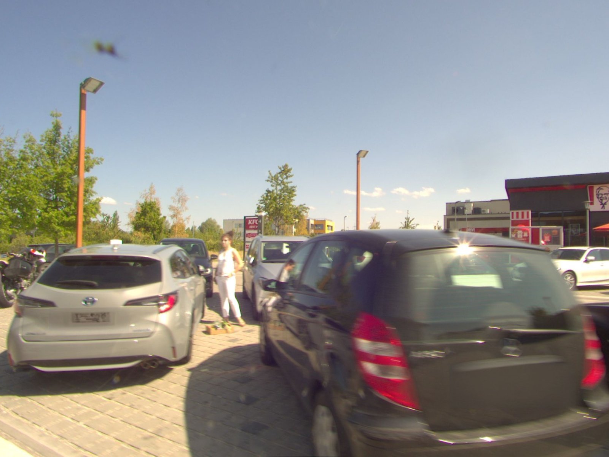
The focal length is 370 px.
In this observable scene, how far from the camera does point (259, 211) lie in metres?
22.8

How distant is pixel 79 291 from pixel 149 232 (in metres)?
28.7

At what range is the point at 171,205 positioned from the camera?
169ft

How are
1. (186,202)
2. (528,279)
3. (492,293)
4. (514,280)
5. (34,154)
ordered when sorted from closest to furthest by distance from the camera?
(528,279) → (514,280) → (492,293) → (34,154) → (186,202)

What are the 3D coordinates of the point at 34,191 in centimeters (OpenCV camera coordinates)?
(-740, -97, 1031)

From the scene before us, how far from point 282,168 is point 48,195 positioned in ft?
44.8

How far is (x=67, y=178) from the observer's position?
11.2 m

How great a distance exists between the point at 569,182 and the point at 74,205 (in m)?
32.1

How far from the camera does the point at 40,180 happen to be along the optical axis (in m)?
10.6

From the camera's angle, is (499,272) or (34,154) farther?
(34,154)

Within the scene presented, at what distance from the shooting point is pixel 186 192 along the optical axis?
172ft

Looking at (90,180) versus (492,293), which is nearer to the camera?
(492,293)

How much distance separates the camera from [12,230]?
33.5ft

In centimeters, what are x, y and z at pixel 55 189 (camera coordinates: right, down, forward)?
(-753, -114, 1137)

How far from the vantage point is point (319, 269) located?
3038 mm

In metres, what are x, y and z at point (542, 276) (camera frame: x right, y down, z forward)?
(1.48, 0.29, 2.30)

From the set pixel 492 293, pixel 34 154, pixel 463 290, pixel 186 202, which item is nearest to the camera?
pixel 492 293

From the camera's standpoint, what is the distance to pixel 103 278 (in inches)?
149

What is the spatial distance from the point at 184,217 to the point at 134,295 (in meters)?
50.1

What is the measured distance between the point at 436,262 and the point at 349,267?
26.0 inches

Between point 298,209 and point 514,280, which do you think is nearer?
point 514,280

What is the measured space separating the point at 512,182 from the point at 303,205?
18.8 m

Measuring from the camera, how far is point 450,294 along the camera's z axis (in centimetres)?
353
